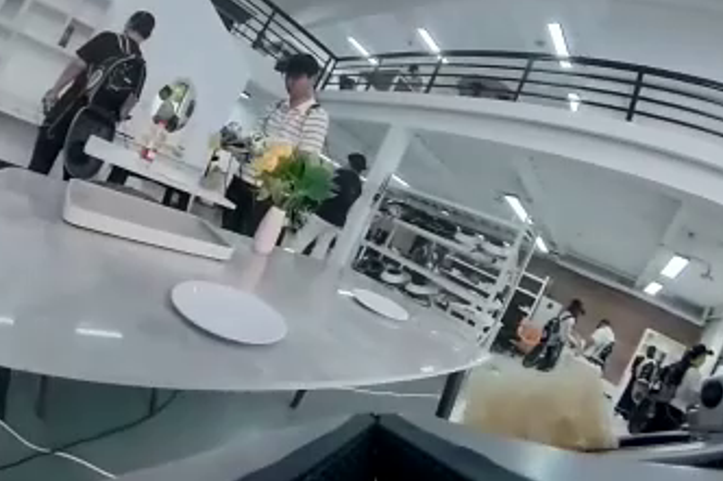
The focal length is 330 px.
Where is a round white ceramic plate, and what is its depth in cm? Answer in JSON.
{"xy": [225, 312], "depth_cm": 39.0}
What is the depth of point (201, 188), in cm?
144.2
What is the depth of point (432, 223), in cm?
378.6
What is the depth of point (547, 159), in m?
3.26
